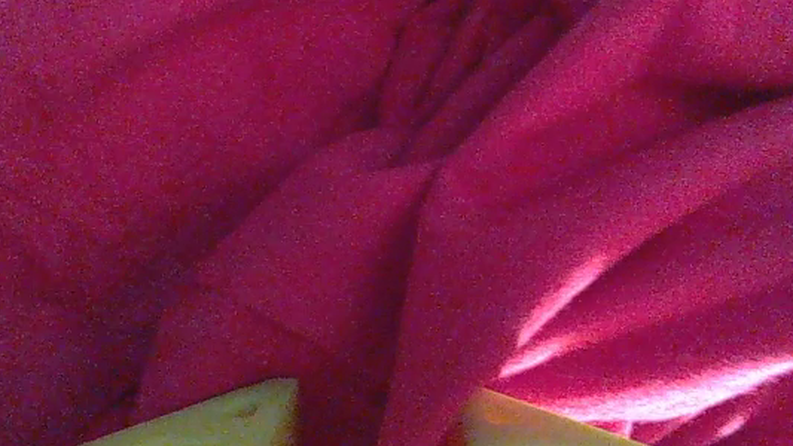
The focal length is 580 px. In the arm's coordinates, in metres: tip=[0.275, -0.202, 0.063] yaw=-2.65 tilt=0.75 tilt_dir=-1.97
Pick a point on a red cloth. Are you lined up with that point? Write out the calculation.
Red cloth: at (411, 143)
Going straight down, the gripper lands at: (370, 414)
Gap right in the picture: about 0.020 m
Gap up in the picture: about 0.046 m
Picture right, in the arm's axes = (cos(yaw), sin(yaw)) = (cos(-2.65), sin(-2.65)) = (-0.882, -0.472)
Picture up, in the arm's axes = (-sin(yaw), cos(yaw)) = (0.472, -0.882)
Move = gap right * picture right + gap up * picture up = 0.020 * (-0.882, -0.472) + 0.046 * (0.472, -0.882) = (0.004, -0.050) m
New position = tip + move = (0.275, -0.202) + (0.004, -0.050) = (0.279, -0.252) m
Length of the move = sqrt(0.004^2 + (-0.050)^2) = 0.050 m
Lined up (within 0.02 m)? 0.050 >= 0.02, so no
